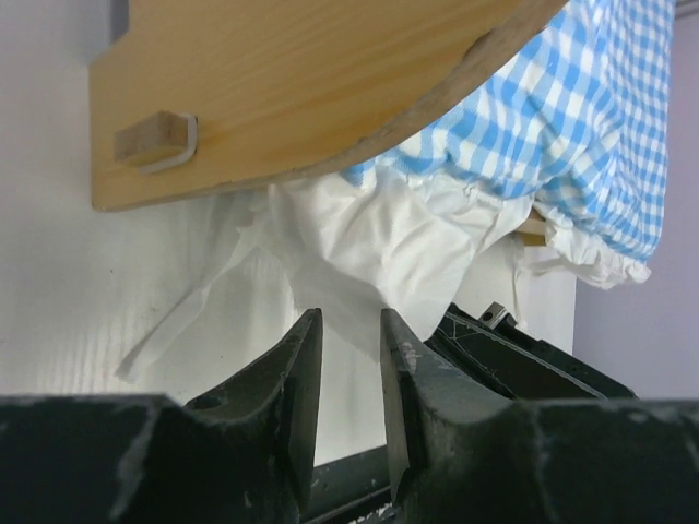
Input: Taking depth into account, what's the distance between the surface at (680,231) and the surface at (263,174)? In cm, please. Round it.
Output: 83
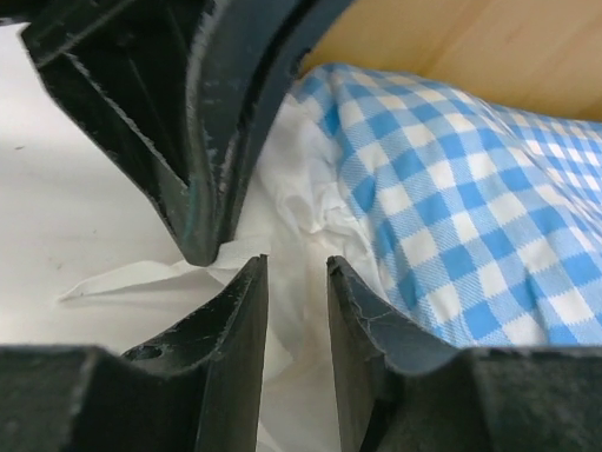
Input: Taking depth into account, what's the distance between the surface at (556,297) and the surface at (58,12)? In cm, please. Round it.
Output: 17
